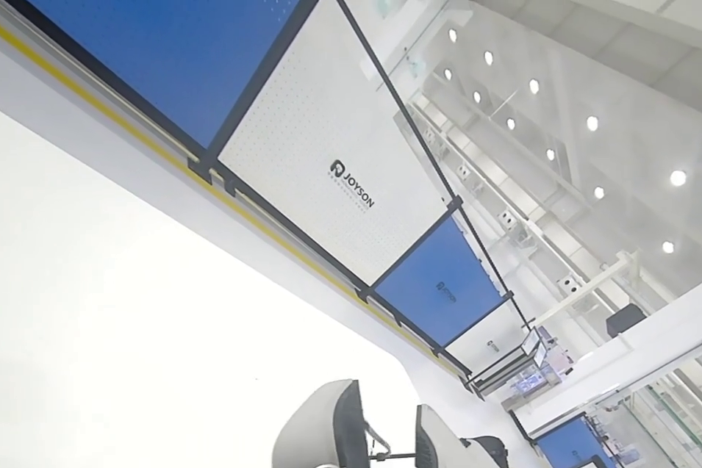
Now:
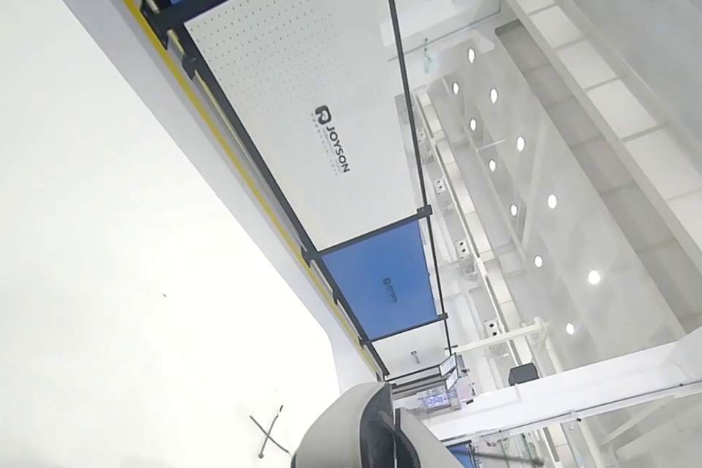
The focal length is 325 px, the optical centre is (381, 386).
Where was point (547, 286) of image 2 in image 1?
[620, 214]
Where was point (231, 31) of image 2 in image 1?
[250, 143]
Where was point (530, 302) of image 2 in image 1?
[605, 239]
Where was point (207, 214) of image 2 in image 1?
[274, 301]
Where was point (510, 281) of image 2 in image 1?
[573, 227]
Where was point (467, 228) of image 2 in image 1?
[505, 197]
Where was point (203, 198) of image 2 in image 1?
[267, 290]
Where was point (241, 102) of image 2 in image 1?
[270, 192]
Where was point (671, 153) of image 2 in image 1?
out of view
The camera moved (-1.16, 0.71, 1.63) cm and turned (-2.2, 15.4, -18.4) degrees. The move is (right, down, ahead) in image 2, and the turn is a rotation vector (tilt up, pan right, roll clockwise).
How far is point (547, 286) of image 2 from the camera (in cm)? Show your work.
In image 1: (620, 214)
Lens distortion: small
With the camera's turn undone = (620, 214) rotated by (2.2, -15.4, 18.4) degrees = (544, 286)
Shift in x = 544 − 547 = -3 px, too small to triangulate
Estimated depth ≈ 393.8 cm
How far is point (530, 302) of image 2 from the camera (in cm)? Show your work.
In image 1: (605, 239)
Lens distortion: small
With the camera's turn undone = (605, 239) rotated by (2.2, -15.4, 18.4) degrees = (527, 302)
Shift in x = 527 − 530 = -3 px, too small to triangulate
Estimated depth ≈ 428.1 cm
